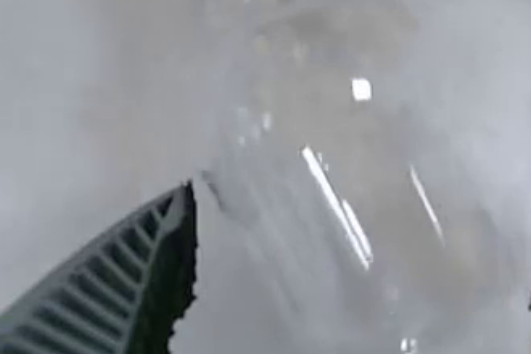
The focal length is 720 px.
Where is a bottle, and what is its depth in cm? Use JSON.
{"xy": [367, 232], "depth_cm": 15.2}
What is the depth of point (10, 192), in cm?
14.5
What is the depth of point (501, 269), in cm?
15.7
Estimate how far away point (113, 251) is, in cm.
10.8
